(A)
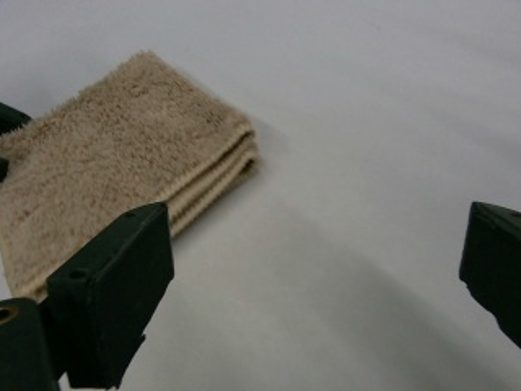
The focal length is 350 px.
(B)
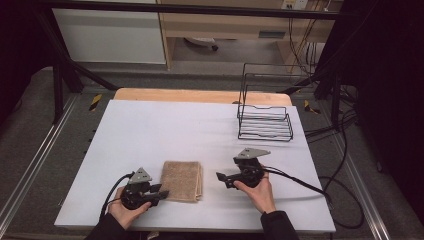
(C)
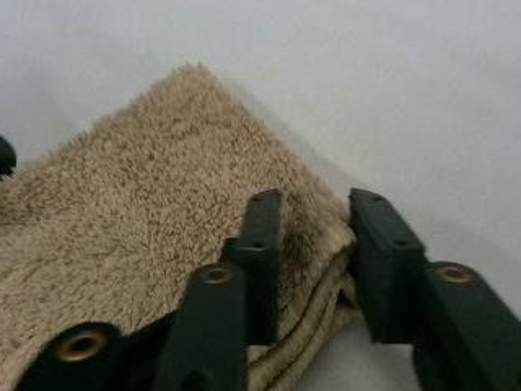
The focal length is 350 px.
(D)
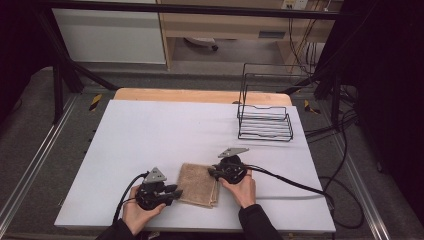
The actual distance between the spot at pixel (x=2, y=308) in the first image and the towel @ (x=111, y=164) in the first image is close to 135 millimetres.
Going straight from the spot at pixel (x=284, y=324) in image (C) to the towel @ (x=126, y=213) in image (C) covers 64 millimetres.
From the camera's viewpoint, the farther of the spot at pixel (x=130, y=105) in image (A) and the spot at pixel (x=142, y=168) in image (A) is the spot at pixel (x=130, y=105) in image (A).
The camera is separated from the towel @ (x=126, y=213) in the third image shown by 117 millimetres.
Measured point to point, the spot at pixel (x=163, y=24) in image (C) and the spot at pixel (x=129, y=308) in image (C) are 170 millimetres apart.
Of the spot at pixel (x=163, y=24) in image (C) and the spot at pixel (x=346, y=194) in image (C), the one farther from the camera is the spot at pixel (x=163, y=24) in image (C).
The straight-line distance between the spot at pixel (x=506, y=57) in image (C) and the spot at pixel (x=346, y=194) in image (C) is 93 millimetres.
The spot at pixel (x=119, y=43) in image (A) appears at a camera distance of 298 millimetres.
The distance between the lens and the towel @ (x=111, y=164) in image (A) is 190 millimetres.
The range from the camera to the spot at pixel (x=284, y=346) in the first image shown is 135 millimetres.
